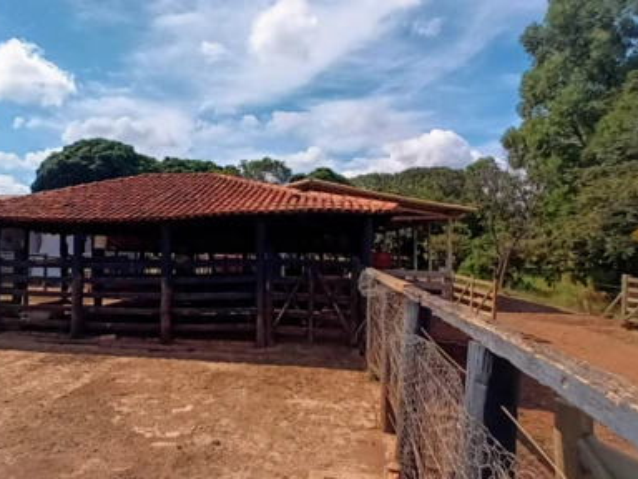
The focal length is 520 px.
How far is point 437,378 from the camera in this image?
3.00 metres

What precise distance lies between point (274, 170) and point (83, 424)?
42.9 m

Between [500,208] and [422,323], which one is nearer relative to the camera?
[422,323]

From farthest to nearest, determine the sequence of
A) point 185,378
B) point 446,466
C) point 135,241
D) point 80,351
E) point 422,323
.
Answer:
point 135,241 → point 80,351 → point 185,378 → point 422,323 → point 446,466

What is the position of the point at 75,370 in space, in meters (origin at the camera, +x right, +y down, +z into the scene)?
(-3.61, 1.94, 7.27)

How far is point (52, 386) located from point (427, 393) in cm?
523

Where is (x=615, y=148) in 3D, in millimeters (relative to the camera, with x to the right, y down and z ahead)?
(10332, -3211, 20170)

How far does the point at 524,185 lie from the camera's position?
2450cm

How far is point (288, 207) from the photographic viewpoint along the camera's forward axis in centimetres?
875

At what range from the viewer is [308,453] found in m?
4.69

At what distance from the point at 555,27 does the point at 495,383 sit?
26.7 metres

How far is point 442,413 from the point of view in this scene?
118 inches

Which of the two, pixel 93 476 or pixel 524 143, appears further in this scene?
pixel 524 143

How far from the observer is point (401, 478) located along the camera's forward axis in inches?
146

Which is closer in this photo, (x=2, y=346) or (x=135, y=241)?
(x=2, y=346)

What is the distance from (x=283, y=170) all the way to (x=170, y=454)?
43.6 metres

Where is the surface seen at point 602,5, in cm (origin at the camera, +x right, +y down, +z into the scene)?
(1152, -967, 2348)

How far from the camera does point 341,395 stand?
651 cm

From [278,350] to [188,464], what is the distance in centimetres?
469

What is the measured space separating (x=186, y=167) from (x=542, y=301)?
1118 inches

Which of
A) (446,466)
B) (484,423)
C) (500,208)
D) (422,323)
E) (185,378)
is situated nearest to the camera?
(484,423)

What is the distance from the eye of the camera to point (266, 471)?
4290 mm

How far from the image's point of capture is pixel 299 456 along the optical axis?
4.62m
